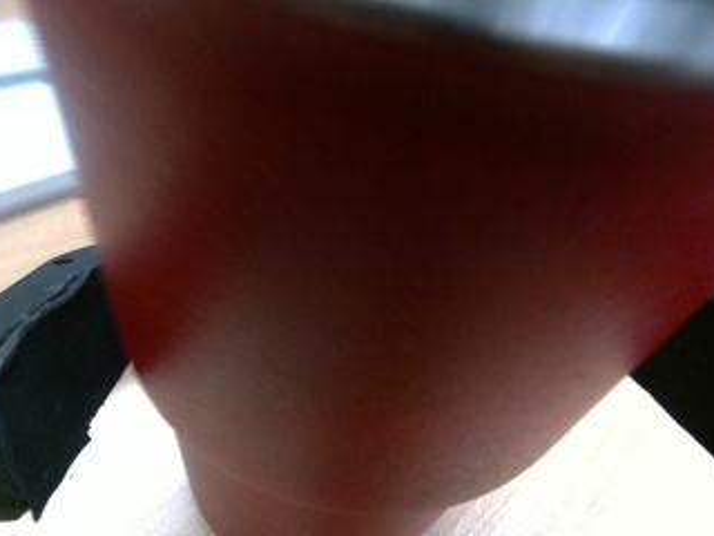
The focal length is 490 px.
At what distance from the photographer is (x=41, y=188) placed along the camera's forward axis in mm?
198

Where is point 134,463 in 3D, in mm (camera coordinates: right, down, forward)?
(-65, 57, 138)

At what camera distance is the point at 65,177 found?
207mm

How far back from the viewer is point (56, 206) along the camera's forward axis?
204mm

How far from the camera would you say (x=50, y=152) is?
216mm

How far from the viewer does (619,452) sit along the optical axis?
0.172m

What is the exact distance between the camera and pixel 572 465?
0.165 metres

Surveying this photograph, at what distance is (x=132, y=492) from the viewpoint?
13.3cm

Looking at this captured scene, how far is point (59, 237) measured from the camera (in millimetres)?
193

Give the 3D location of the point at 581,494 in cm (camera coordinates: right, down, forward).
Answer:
(7.2, 7.3, 15.8)

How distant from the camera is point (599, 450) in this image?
17.1 cm
